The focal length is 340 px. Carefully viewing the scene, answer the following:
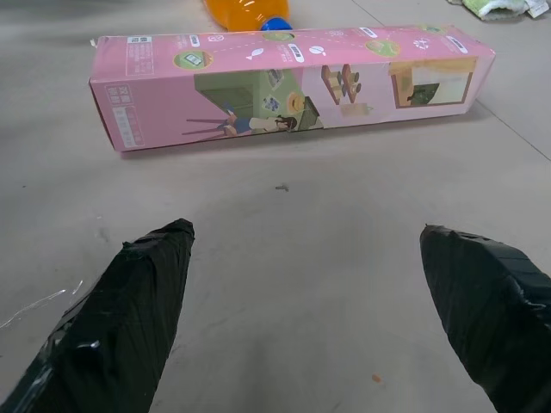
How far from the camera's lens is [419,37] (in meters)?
0.236

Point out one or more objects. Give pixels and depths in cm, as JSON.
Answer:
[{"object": "packet", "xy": [283, 83], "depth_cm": 20.7}]

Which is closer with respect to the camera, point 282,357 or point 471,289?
point 471,289

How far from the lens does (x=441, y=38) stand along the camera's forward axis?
0.239 m

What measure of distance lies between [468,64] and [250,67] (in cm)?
15.4

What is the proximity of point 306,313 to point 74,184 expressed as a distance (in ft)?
0.497

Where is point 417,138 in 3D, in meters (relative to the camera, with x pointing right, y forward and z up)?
(0.107, 0.246, 0.051)

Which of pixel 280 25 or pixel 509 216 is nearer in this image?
pixel 509 216

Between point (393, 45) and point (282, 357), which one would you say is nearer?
point (282, 357)

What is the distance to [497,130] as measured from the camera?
26.0 cm

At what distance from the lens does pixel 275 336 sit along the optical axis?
14.8 centimetres

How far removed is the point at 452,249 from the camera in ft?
0.278

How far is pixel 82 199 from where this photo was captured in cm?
19.1

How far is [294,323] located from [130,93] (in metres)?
0.150

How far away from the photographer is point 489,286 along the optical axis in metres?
0.070

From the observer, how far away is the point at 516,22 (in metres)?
0.401

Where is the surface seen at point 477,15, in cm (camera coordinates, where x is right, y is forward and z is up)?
(23.7, 38.5, 22.3)

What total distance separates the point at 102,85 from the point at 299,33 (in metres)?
0.130
